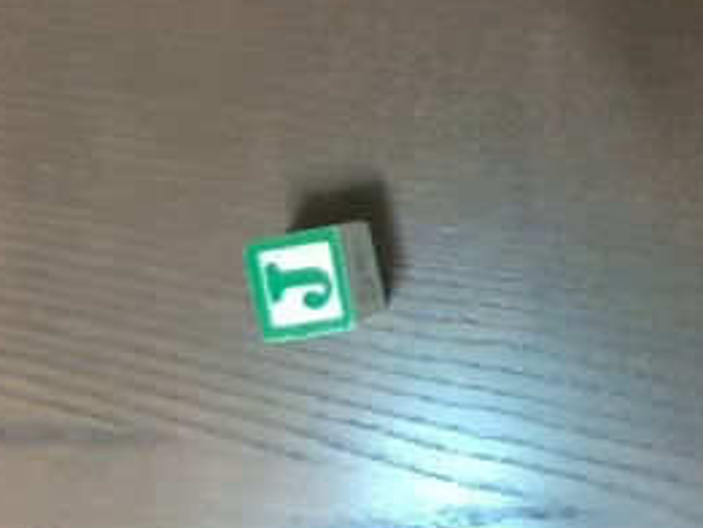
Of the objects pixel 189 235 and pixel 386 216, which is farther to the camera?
pixel 189 235

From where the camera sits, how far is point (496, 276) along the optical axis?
26.7cm

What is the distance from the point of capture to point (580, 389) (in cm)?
26.1

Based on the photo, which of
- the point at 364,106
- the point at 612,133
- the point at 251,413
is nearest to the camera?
the point at 612,133

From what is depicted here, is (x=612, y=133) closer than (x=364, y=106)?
Yes

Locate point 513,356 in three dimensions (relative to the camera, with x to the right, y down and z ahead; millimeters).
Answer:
(50, 29, 267)

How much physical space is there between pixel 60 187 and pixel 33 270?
31mm

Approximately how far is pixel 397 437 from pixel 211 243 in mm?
88

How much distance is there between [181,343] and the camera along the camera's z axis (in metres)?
0.303

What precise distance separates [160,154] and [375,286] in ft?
0.284

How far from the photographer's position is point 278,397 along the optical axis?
294 millimetres

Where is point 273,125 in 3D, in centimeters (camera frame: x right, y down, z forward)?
(-2.4, -4.4, 28.5)

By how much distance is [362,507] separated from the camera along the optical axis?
28.8 cm

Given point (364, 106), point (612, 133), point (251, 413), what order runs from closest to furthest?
point (612, 133) → point (364, 106) → point (251, 413)

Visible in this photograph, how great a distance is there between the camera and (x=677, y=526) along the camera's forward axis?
25.6cm

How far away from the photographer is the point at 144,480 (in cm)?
31.3

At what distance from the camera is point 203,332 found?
11.80 inches

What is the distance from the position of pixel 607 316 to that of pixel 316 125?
109mm

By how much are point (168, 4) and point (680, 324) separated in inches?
7.52

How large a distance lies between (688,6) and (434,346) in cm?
12.6

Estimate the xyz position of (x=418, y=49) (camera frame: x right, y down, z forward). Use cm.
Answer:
(2.1, -6.5, 26.8)

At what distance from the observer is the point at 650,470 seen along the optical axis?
257 mm
